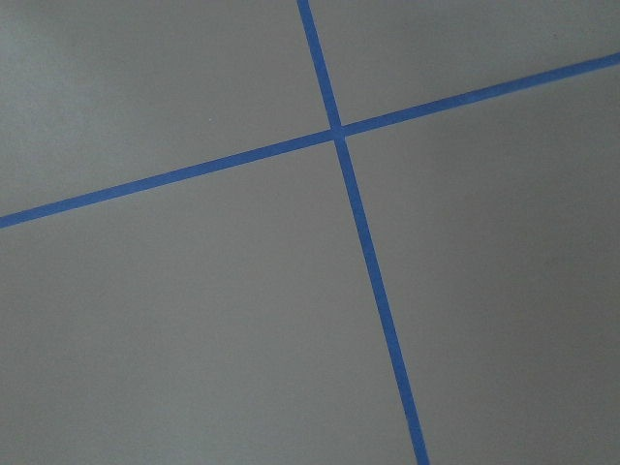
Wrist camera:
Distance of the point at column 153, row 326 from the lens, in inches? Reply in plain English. The camera sees the point at column 153, row 326 at a depth of 15.3 in.
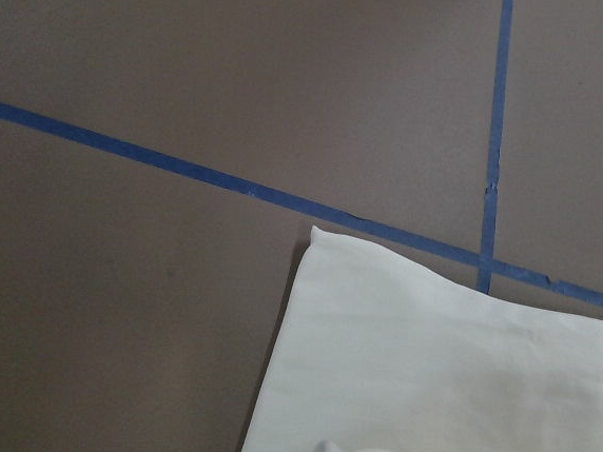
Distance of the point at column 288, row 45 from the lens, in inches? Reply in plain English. The camera sees the point at column 288, row 45 at a depth of 14.3 in.
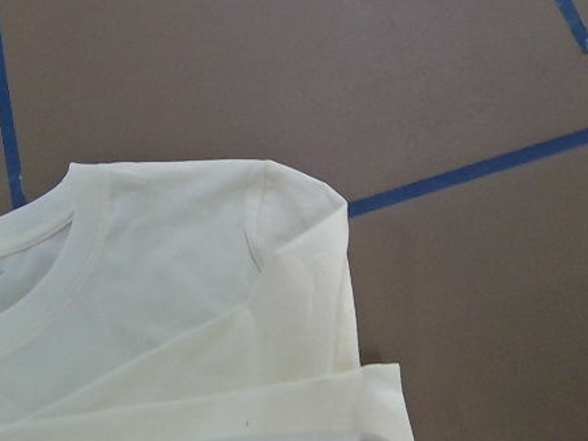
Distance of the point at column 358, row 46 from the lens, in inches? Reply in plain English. The camera sees the point at column 358, row 46 at a depth of 16.9 in.
